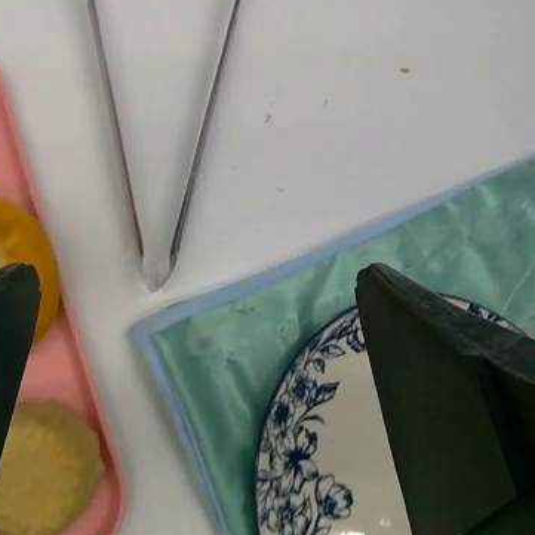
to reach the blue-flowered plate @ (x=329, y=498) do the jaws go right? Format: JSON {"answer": true}
